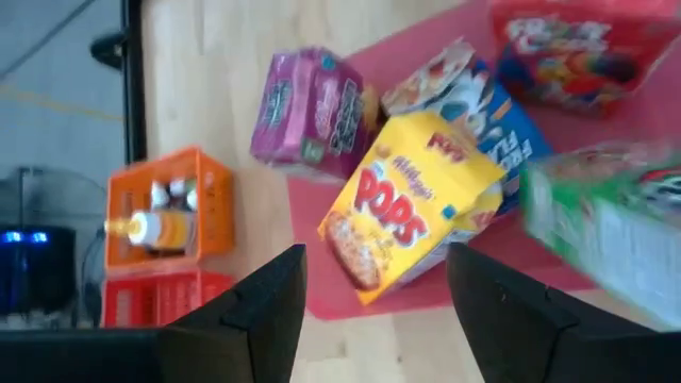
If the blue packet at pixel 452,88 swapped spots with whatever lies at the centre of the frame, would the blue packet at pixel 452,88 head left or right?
left
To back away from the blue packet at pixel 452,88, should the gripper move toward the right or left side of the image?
left
